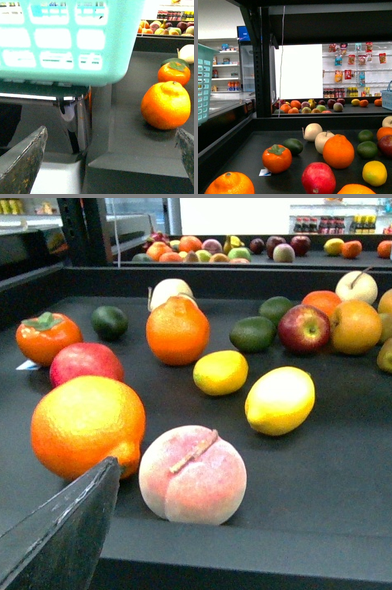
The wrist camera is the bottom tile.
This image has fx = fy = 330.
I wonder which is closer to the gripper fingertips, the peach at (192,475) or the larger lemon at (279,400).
peach
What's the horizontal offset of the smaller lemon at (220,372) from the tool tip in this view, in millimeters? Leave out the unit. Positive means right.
-23
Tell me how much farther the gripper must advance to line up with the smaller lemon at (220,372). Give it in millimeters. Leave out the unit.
308
